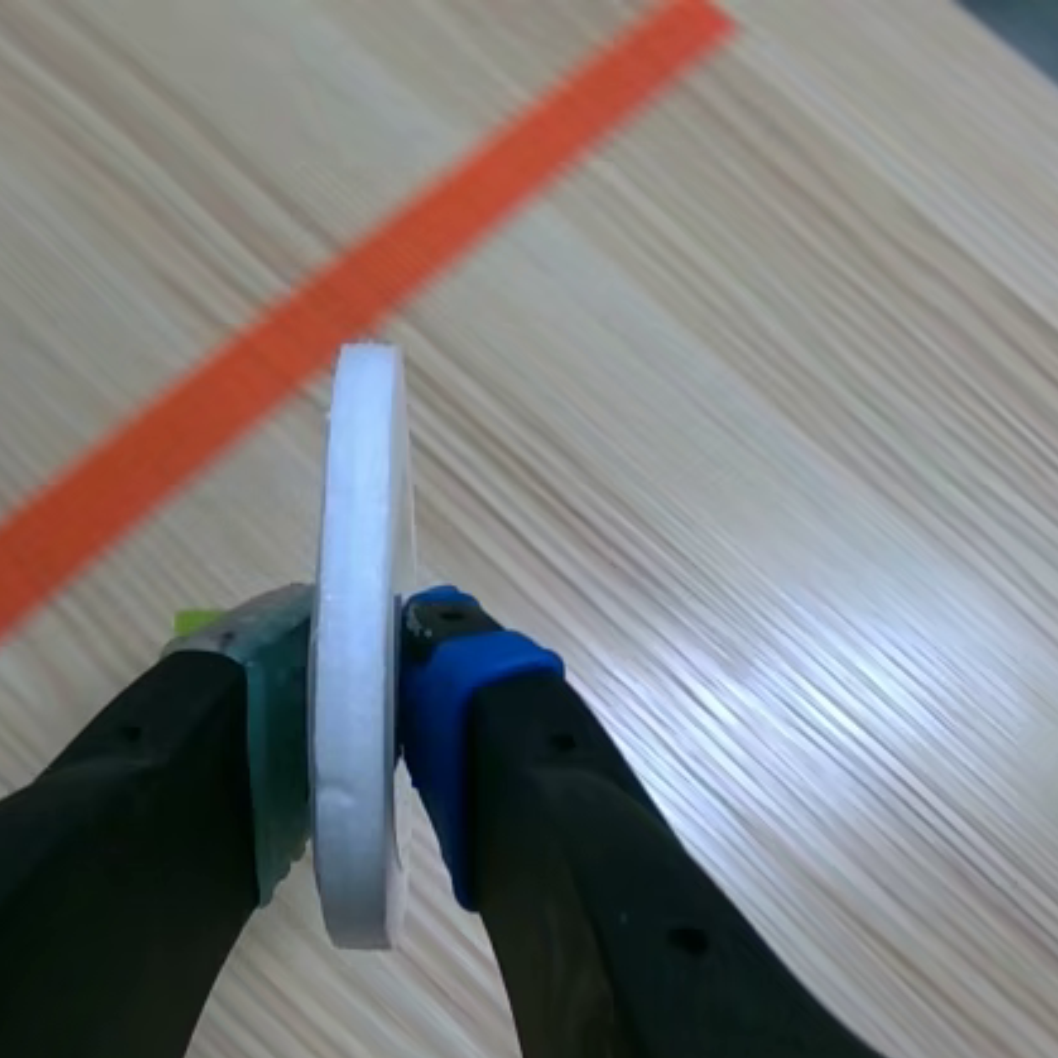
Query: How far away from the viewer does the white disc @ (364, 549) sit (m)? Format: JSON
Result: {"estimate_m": 0.098}
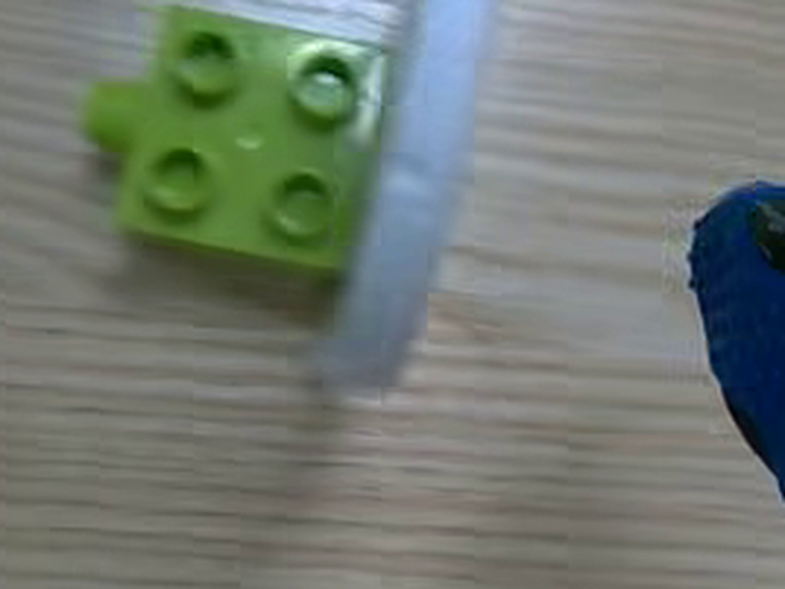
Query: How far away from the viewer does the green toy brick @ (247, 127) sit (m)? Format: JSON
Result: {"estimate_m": 0.156}
